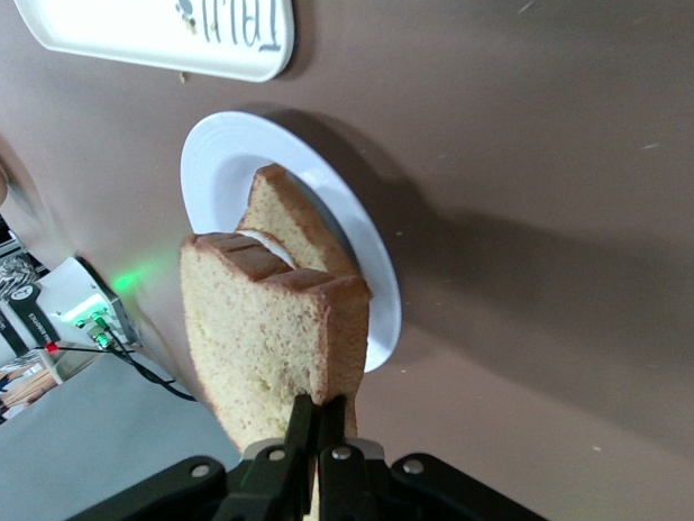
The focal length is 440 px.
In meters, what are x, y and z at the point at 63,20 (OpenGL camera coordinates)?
(-0.273, 0.231, -0.416)

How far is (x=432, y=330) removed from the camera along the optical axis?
312mm

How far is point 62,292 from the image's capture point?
85.8cm

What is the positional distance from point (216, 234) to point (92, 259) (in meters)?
0.775

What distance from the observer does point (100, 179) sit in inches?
23.12

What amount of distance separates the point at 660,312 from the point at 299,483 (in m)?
0.184

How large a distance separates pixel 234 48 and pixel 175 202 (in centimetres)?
23.0

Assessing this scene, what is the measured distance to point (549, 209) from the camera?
0.689 ft

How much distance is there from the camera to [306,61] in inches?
10.19

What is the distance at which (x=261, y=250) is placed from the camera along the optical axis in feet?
0.657

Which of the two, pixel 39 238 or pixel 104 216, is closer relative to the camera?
pixel 104 216

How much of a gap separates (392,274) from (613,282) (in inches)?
4.47

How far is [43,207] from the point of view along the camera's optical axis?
0.896 m

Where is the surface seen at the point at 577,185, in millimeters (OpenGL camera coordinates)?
(105, 34, -196)

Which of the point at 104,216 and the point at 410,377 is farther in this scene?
the point at 104,216

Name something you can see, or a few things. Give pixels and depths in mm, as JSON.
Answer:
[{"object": "pale round plate", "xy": [218, 156], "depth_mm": 314}, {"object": "slice", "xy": [268, 336], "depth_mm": 175}]

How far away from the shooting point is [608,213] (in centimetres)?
19.4

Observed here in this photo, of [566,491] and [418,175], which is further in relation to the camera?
[566,491]
